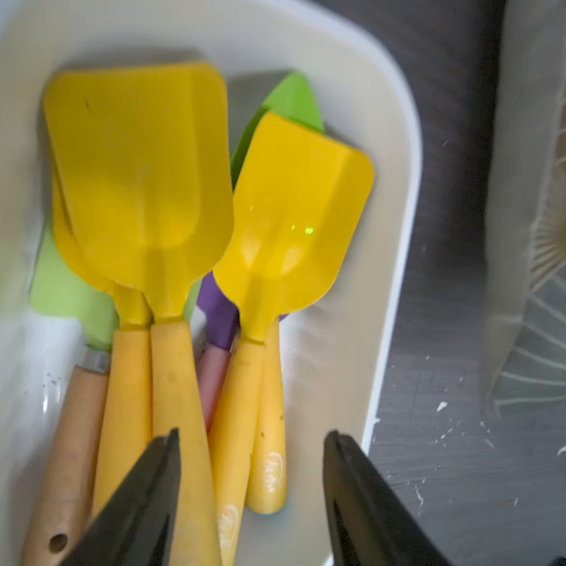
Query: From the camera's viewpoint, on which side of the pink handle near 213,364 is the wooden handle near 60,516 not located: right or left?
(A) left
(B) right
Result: (B)
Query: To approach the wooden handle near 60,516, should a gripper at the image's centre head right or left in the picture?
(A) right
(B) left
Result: (B)
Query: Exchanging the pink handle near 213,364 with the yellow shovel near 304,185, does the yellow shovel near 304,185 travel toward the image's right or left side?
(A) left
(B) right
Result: (A)
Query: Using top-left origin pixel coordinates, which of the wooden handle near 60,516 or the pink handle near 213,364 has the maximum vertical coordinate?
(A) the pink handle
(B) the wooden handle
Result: (B)
